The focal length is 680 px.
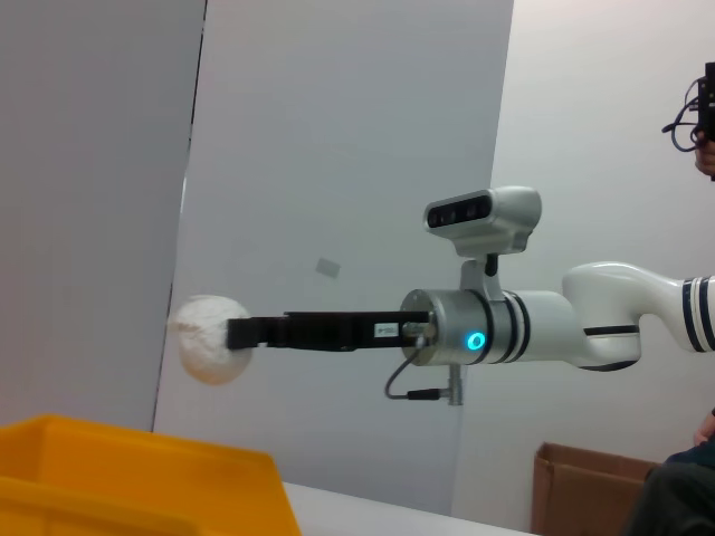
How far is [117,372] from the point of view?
78.0 cm

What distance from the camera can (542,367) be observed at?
2.688m

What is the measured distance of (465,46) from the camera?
2.960ft

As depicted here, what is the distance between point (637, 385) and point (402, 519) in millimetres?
2229

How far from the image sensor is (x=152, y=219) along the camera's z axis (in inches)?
32.21

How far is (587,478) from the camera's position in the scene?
234.3cm

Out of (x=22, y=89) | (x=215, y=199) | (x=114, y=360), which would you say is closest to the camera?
(x=22, y=89)

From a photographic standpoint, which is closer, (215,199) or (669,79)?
(215,199)

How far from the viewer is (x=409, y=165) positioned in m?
0.900

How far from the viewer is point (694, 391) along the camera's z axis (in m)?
2.687

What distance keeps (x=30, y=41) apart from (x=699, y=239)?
8.183 ft

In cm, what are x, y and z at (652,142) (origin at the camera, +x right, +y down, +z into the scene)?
(110.9, -47.3, 251.5)

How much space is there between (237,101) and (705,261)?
2.204 m

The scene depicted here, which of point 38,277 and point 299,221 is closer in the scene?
point 38,277

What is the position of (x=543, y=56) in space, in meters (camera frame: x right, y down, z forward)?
(0.704, -0.784, 2.494)

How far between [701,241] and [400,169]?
2039 mm

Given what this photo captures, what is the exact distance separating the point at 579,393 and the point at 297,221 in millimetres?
2114

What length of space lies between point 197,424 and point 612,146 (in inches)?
82.81

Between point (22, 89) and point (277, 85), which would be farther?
point (277, 85)

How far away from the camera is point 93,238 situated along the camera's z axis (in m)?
0.704

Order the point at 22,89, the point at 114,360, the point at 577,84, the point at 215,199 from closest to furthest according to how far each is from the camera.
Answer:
the point at 22,89 < the point at 114,360 < the point at 215,199 < the point at 577,84

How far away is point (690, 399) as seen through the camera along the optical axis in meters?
2.688

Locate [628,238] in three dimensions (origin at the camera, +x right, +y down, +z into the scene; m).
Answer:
(1.026, -0.122, 2.528)
